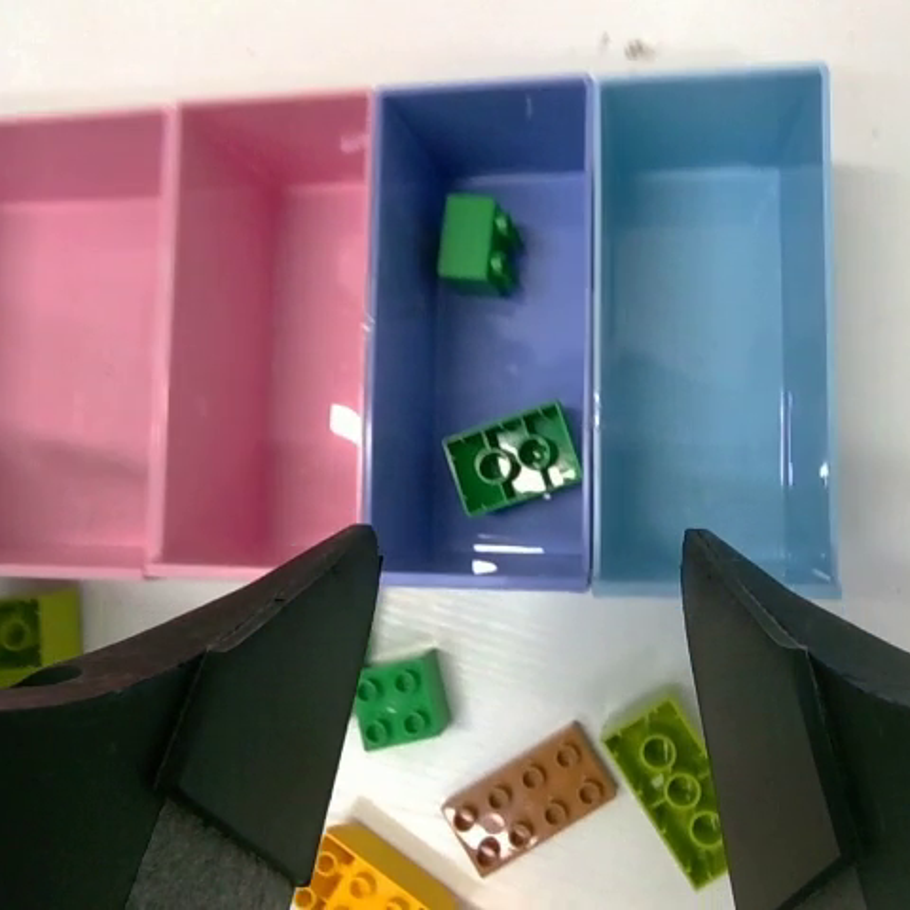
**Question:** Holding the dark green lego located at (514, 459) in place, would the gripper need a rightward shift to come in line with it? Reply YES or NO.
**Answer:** NO

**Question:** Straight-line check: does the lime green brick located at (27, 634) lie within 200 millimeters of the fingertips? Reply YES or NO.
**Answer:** NO

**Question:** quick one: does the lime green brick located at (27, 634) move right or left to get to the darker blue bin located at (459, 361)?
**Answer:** right

